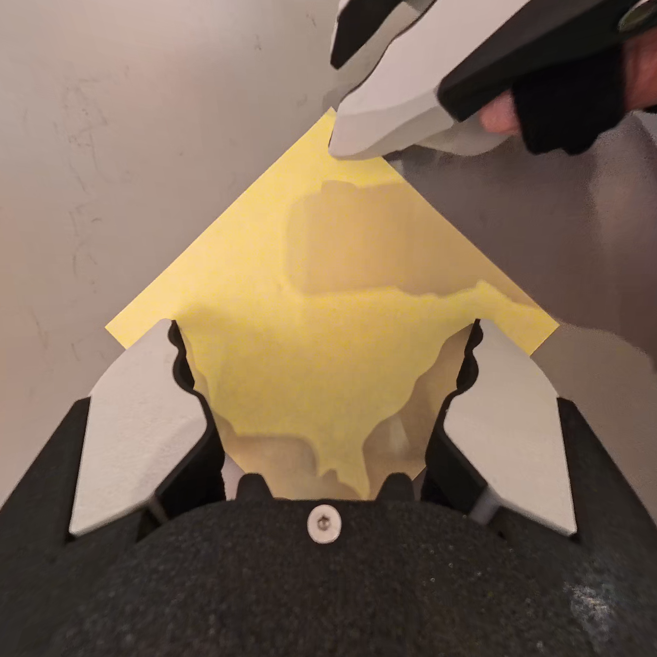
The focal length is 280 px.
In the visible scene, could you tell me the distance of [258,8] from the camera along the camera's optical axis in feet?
0.48

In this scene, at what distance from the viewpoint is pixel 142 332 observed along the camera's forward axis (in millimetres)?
134

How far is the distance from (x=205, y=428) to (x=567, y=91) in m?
0.13

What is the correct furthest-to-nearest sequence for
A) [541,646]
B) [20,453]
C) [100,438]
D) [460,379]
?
[20,453], [460,379], [100,438], [541,646]

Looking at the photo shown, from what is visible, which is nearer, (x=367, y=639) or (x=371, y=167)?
(x=367, y=639)

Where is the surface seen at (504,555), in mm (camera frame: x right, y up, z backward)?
(28, -37, -45)

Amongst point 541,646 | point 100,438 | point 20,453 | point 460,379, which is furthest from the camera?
point 20,453

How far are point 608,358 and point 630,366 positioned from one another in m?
0.01

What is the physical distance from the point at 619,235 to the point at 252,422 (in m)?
0.20

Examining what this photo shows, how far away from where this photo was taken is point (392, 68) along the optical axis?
0.282 ft

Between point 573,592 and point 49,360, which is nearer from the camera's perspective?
point 573,592

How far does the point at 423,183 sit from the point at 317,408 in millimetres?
123

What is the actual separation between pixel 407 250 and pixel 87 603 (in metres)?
0.14

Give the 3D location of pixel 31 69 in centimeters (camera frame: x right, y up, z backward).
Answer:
(-15.1, 13.2, -14.3)

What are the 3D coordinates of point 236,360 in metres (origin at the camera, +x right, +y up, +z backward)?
(-0.044, -0.015, -0.134)

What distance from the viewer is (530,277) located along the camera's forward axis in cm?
13.7

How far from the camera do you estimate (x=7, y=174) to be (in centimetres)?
13.9

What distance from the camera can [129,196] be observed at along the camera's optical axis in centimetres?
13.9

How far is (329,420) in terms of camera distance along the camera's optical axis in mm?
132

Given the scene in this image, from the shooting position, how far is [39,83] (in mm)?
142

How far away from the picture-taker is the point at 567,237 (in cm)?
13.8

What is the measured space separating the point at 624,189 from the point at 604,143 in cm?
2.5
